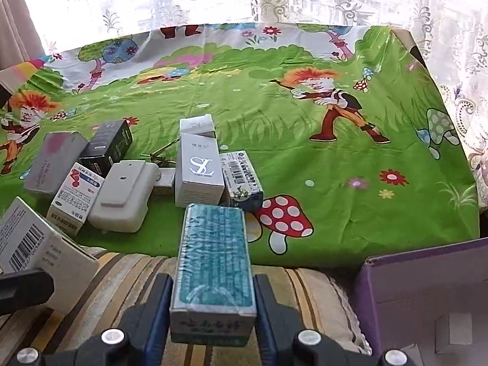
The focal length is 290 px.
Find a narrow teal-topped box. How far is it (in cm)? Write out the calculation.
Position in the image: (213, 271)
Edge pixels: (176, 272), (252, 278)
Apparent size = sqrt((252 - 176)^2 + (278 - 272)^2) = 76 px
Physical size: about 3.0 cm
Depth = focal length * physical size / apparent size = 290 * 3.0 / 76 = 11.4 cm
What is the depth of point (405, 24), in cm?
55.3
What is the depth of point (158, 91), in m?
0.53
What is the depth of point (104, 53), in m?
0.68
